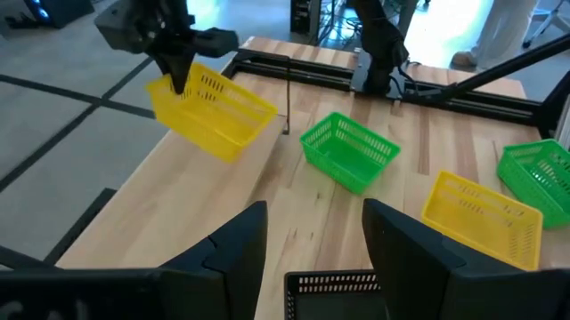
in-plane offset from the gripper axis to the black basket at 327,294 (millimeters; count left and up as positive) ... -44, -257
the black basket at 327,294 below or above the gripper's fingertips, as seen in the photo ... below
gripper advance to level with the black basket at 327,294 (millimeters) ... 220
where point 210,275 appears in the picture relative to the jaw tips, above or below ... below
